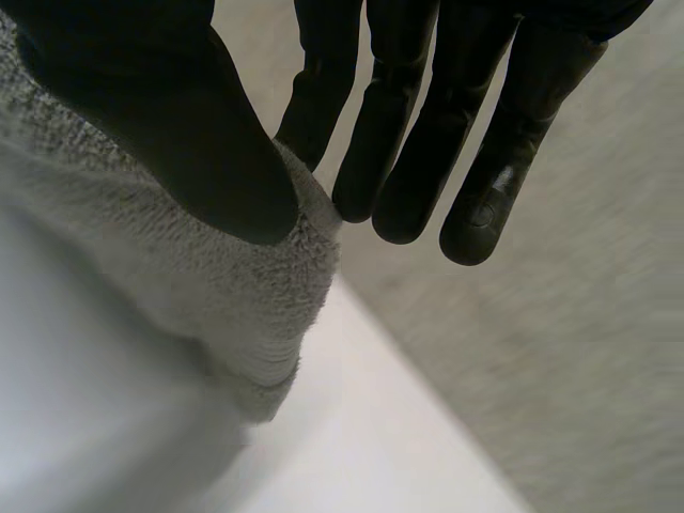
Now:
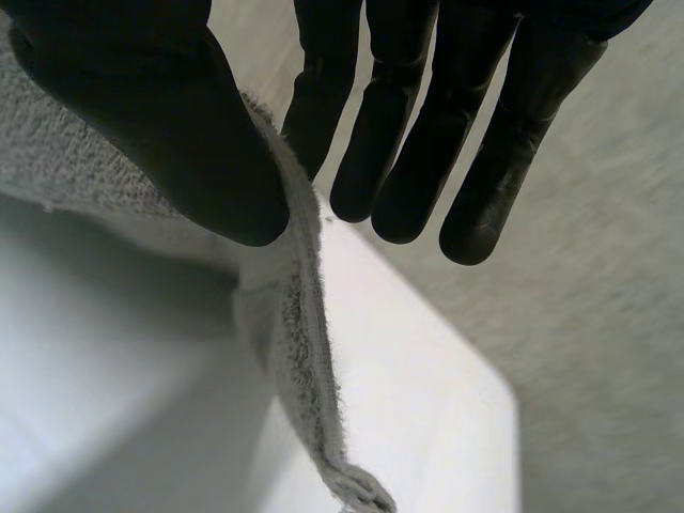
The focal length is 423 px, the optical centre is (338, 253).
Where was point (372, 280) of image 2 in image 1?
[408, 401]
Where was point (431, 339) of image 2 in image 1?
[465, 472]
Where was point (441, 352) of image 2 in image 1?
[475, 488]
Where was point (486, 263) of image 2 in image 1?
[528, 394]
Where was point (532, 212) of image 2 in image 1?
[580, 349]
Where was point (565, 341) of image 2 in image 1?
[612, 492]
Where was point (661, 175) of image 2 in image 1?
out of view
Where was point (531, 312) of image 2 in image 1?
[574, 454]
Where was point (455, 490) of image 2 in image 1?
out of view
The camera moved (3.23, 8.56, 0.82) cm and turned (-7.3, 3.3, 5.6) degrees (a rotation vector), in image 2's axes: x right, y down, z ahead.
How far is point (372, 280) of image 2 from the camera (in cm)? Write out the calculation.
Same point in image 1: (408, 401)
Lens distortion: small
Corrected for the turn = (408, 401) rotated by (7.3, -3.3, -5.6) degrees = (392, 336)
Disparity in y = 336 - 280 = 56 px
Pixels from centre = 336 - 253 = 83 px
Depth = (focal length * move down - pixels from centre * move ahead) / disparity = (423 * 8.56 - 83 * 0.82) / 56 = (3620.88 - 68.06) / 56 = 3552.82 / 56 = 63.4 cm
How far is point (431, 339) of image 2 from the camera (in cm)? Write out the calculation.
Same point in image 1: (465, 472)
Lens distortion: small
Corrected for the turn = (465, 472) rotated by (7.3, -3.3, -5.6) degrees = (450, 394)
Disparity in y = 394 - 339 = 55 px
Pixels from centre = 394 - 253 = 141 px
Depth = (focal length * move down - pixels from centre * move ahead) / disparity = (423 * 8.56 - 141 * 0.82) / 55 = (3620.88 - 115.62) / 55 = 3505.26 / 55 = 63.7 cm
